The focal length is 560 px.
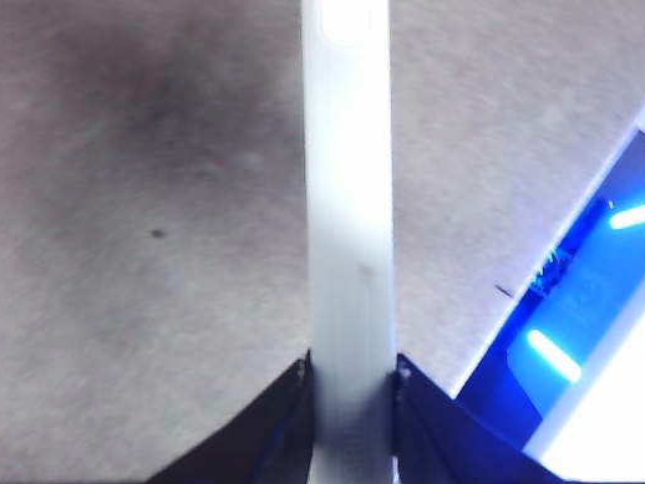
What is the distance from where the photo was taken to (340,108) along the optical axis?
10.9 centimetres

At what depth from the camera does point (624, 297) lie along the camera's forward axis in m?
0.26

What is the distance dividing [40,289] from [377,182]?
21.4cm

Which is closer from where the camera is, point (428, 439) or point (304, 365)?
point (428, 439)

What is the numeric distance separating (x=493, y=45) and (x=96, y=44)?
0.585ft

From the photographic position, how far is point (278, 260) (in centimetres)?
25.9

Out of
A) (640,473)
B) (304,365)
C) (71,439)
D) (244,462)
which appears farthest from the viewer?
(71,439)

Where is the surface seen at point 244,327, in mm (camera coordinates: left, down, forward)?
(36, 39, 260)

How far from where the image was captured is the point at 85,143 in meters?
0.27

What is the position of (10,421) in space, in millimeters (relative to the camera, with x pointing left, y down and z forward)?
(144, 84, 270)

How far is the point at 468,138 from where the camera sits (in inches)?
9.91

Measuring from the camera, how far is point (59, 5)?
26.7cm

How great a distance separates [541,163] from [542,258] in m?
0.04

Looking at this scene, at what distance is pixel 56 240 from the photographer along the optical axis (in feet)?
0.88

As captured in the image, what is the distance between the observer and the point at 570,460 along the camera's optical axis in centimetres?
24.7

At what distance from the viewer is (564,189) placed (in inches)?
9.76

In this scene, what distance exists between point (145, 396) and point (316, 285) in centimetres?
18.2

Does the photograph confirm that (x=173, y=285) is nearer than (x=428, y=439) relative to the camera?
No

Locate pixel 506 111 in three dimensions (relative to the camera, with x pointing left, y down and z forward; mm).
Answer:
(-82, -58, 250)

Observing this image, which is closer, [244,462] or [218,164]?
[244,462]

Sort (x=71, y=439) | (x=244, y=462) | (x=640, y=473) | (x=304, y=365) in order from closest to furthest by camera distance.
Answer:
(x=244, y=462) < (x=304, y=365) < (x=640, y=473) < (x=71, y=439)

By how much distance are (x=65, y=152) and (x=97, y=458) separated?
142 millimetres

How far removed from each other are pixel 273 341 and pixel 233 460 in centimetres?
17.5
